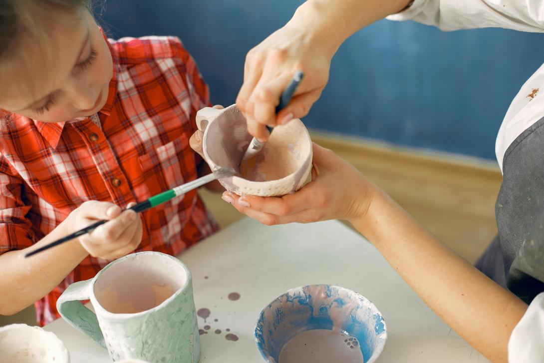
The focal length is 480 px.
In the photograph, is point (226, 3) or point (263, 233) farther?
point (226, 3)

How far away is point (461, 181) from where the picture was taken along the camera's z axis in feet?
6.84

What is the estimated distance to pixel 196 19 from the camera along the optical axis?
2027 mm

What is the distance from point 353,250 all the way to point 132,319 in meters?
0.45

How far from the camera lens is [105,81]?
0.77 metres

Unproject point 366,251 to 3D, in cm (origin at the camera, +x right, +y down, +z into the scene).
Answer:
(17, 13, 88)

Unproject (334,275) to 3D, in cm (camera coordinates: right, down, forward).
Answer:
(11, 17, 84)

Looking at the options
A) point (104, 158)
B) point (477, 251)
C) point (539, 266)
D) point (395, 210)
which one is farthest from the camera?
point (477, 251)

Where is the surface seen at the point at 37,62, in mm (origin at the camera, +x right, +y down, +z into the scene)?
(-312, -158, 635)

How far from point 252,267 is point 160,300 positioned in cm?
20

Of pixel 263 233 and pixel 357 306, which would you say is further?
pixel 263 233

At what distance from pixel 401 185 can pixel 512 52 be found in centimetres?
68

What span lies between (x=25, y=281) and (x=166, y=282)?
248 millimetres

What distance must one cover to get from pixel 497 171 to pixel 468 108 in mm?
304

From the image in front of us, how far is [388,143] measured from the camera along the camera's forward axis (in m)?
2.18

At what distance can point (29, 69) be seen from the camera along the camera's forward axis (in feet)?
2.08

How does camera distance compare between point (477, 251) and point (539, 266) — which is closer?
point (539, 266)

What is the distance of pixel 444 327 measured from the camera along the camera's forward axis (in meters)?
0.74

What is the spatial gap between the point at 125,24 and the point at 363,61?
1.02 m

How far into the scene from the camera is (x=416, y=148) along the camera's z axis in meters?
2.14

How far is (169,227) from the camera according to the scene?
1014mm

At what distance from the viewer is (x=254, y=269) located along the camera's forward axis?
2.80 ft

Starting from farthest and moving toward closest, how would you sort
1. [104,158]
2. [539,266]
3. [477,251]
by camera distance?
[477,251]
[104,158]
[539,266]
